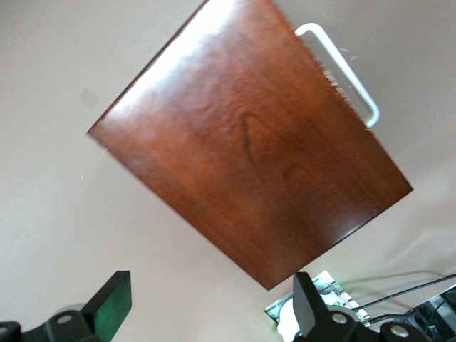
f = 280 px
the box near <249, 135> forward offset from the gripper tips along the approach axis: 18 cm
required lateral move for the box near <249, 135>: right
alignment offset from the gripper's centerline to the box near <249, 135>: right: 3 cm, then up: 9 cm
